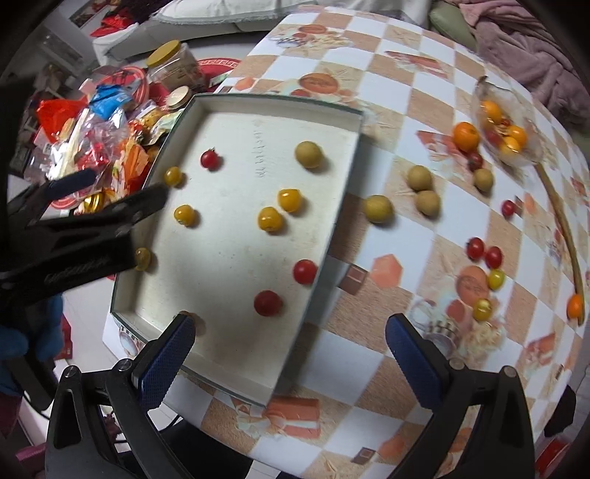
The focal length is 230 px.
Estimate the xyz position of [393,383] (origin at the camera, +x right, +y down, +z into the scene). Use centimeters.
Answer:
(10.2, 12.8, 17.7)

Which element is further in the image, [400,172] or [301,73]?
[301,73]

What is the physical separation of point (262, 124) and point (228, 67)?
52.1cm

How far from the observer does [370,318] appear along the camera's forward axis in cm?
19.1

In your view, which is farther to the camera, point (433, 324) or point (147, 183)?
point (147, 183)

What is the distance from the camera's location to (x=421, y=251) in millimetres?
189

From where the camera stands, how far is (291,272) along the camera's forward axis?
0.669 feet

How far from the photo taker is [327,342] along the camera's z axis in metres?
0.20

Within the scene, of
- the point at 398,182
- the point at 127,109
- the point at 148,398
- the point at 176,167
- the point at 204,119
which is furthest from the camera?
the point at 127,109

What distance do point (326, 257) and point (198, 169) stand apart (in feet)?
0.57

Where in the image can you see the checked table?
(406, 74)

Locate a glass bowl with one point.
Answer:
[505, 125]

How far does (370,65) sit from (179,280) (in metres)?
0.37

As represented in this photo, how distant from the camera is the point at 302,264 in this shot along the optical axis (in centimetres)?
18.8

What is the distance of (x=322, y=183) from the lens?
210mm

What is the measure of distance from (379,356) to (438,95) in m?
0.33

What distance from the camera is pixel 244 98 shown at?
21.0 cm

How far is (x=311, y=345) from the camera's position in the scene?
0.20m

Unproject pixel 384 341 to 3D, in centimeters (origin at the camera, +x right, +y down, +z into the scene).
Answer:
(8.8, 8.3, 18.5)
